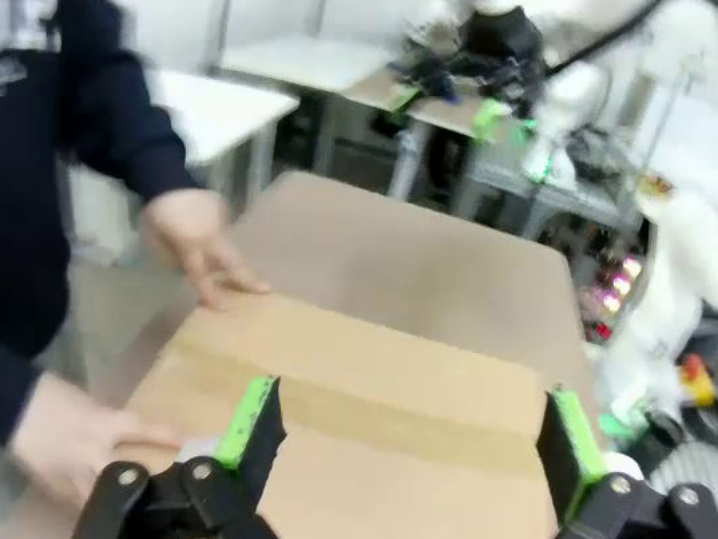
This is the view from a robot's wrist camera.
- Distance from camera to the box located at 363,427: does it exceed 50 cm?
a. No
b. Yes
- a
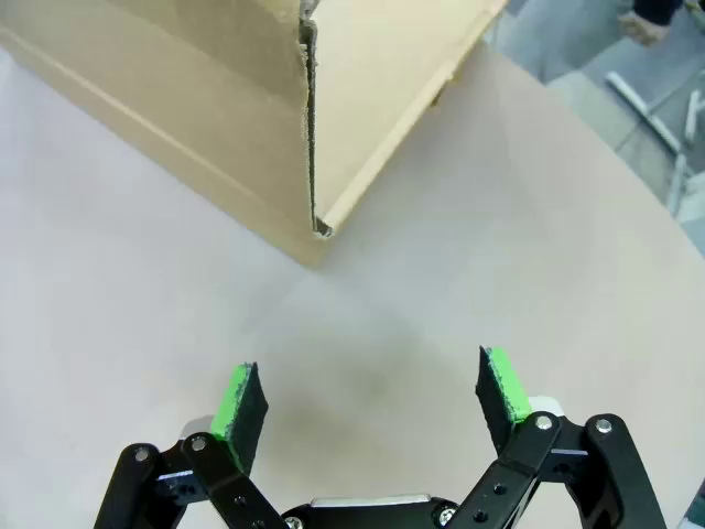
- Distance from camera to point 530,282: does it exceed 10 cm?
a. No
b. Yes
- b
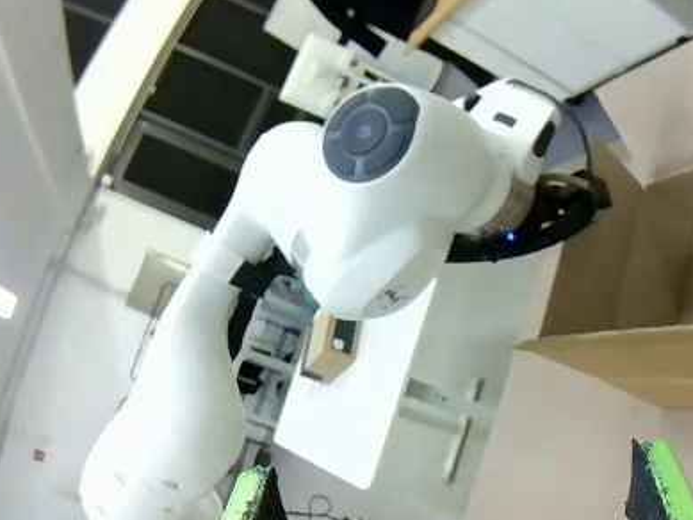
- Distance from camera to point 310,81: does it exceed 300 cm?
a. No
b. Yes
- b
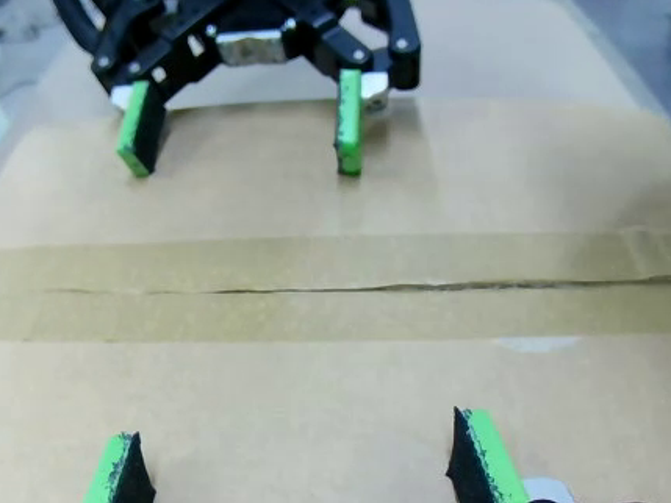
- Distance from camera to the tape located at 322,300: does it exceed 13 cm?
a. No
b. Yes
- b
